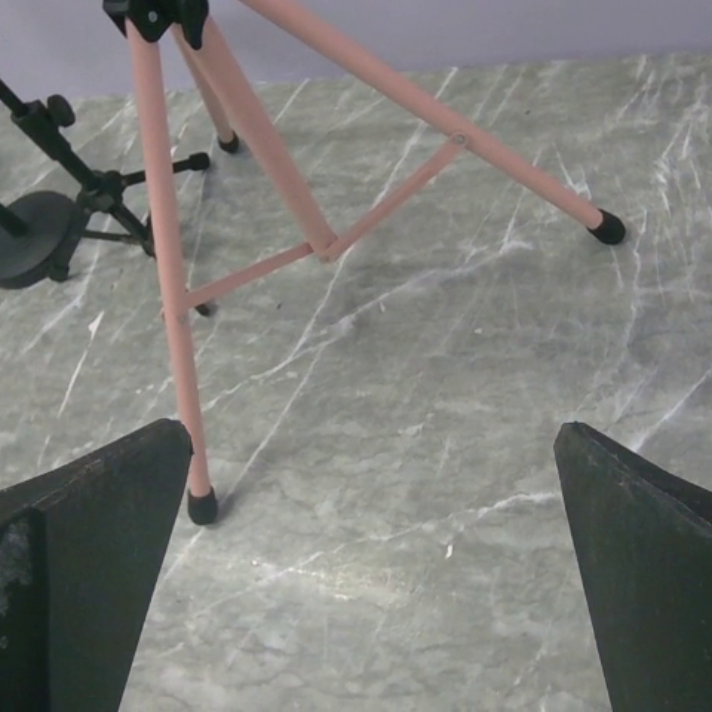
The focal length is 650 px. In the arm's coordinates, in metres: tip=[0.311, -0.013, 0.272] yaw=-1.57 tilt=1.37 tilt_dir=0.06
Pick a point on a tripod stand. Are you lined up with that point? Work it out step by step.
Tripod stand: at (199, 51)
Where the gripper would land, going straight down: (504, 595)
Gap right in the picture: about -0.105 m
Gap up in the picture: about 0.225 m
Picture right, in the arm's axes = (cos(yaw), sin(yaw)) = (cos(-1.57), sin(-1.57)) = (0.001, -1.000)
Picture up, in the arm's axes = (-sin(yaw), cos(yaw)) = (1.000, 0.001)
Move = gap right * picture right + gap up * picture up = -0.105 * (0.001, -1.000) + 0.225 * (1.000, 0.001) = (0.225, 0.105) m
New position = tip + move = (0.311, -0.013) + (0.225, 0.105) = (0.536, 0.092) m
Distance to move = sqrt(0.225^2 + 0.105^2) = 0.248 m
Lined up (within 0.02 m)? 0.248 >= 0.02, so no
